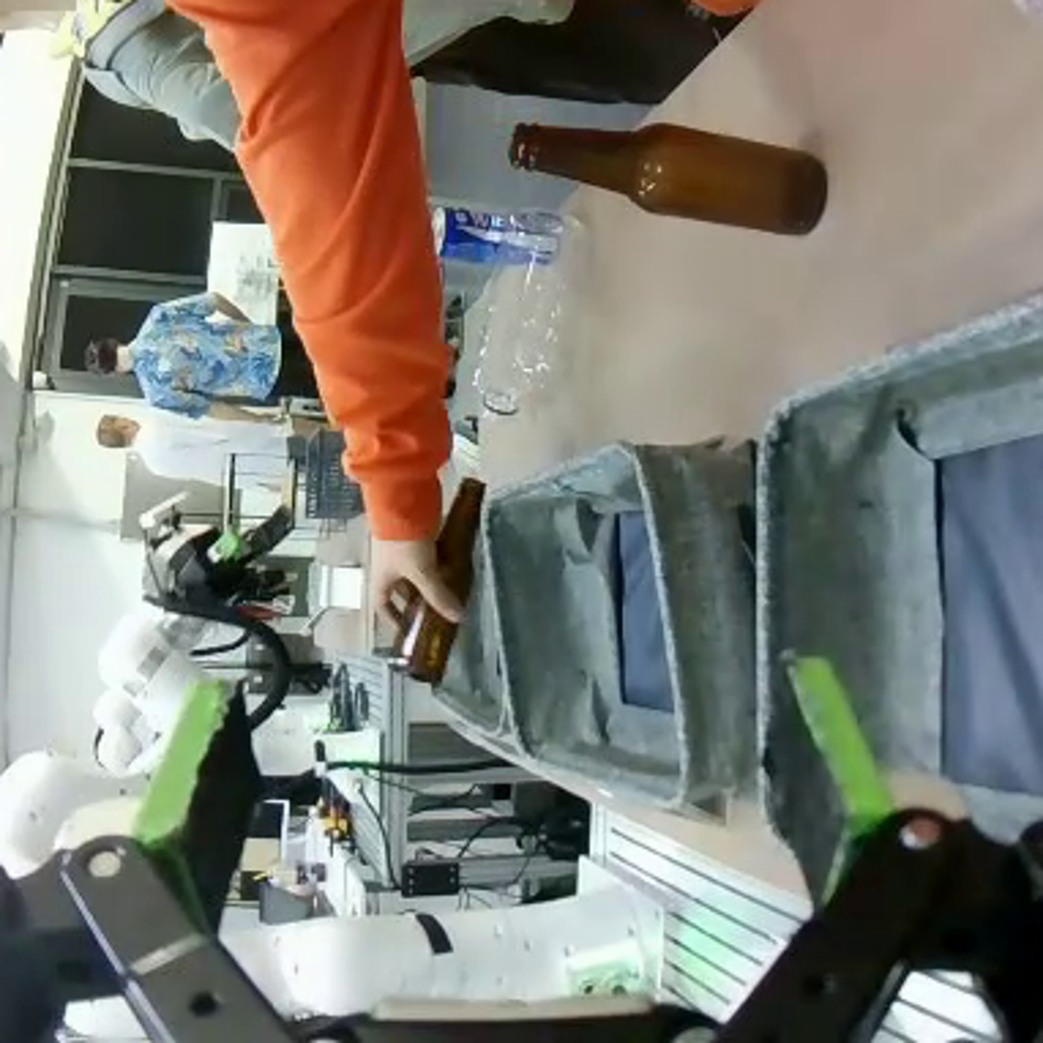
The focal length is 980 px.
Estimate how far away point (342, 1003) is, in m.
0.822
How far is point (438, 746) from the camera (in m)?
2.368
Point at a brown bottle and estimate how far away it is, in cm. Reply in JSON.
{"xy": [675, 170], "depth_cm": 54.5}
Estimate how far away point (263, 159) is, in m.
0.655
